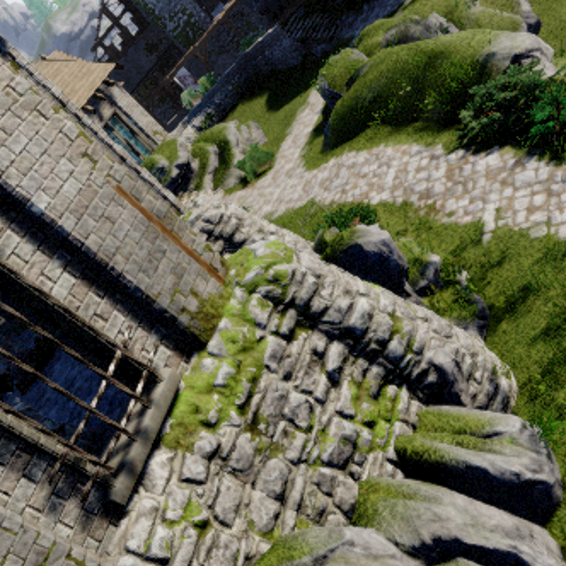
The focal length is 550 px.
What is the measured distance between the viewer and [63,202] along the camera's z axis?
617 cm

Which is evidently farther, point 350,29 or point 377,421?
point 350,29

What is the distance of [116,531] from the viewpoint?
559cm

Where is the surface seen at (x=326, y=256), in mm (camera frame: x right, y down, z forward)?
(723, -426, 10044)

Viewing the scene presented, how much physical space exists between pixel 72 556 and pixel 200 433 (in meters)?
1.98

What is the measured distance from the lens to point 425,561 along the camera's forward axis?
6.79 metres

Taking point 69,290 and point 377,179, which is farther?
point 377,179

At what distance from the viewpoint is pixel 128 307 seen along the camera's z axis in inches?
261

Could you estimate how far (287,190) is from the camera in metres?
21.1

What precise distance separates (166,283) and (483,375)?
5577 millimetres

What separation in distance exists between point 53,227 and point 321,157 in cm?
1605

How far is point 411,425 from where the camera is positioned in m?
8.45

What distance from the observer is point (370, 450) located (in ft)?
25.7

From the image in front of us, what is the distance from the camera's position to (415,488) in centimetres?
724

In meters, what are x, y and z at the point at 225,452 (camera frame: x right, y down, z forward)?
(-0.71, 2.08, 6.43)

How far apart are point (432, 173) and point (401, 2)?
17238 millimetres

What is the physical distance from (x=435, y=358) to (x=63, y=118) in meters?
6.38

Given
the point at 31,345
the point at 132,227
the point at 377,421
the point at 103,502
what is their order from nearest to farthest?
the point at 103,502 < the point at 132,227 < the point at 377,421 < the point at 31,345

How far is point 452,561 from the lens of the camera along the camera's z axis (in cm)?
680

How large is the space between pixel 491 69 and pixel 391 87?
3.45 meters

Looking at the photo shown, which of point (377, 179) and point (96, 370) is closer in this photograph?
point (96, 370)

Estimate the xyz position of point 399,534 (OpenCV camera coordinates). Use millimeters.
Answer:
(1451, 3206, 6850)

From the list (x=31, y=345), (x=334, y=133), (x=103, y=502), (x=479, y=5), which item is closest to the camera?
(x=103, y=502)
